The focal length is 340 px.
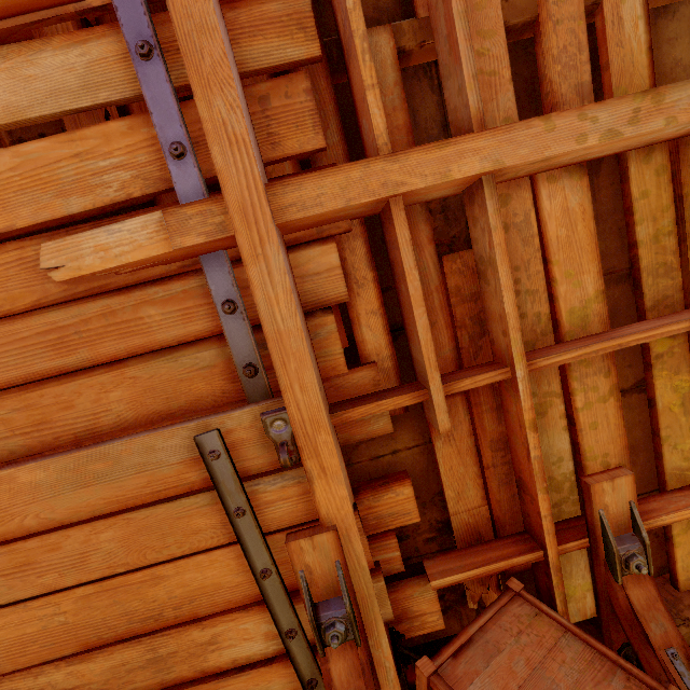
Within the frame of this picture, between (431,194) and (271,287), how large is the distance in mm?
743

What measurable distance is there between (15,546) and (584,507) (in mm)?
2296

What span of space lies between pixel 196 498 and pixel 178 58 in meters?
1.66

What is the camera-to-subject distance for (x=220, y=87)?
105 centimetres

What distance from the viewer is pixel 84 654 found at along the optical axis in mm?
1352

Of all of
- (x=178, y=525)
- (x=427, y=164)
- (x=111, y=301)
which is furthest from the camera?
(x=111, y=301)

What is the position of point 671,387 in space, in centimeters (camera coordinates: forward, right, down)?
(169, 160, 21)

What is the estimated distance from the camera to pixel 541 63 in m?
1.45

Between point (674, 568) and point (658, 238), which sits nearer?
point (658, 238)

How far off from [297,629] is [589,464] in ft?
5.08

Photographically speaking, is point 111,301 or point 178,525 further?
point 111,301

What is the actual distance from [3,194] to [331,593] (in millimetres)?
1990

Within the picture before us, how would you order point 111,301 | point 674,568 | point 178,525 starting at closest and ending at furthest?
1. point 178,525
2. point 111,301
3. point 674,568

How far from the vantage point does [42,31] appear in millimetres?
1295

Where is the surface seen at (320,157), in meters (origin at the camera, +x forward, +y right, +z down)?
(1.43, -0.10, -0.78)

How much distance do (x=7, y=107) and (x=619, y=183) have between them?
2597mm

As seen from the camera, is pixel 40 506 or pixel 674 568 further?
pixel 674 568

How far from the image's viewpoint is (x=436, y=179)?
3.93 ft

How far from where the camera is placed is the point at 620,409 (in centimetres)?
169

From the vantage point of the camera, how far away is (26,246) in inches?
53.9

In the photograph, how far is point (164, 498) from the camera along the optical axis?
131cm

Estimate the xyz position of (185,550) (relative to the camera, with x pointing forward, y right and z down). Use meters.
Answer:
(1.31, -0.61, 0.78)

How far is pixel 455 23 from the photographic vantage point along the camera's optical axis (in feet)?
3.88
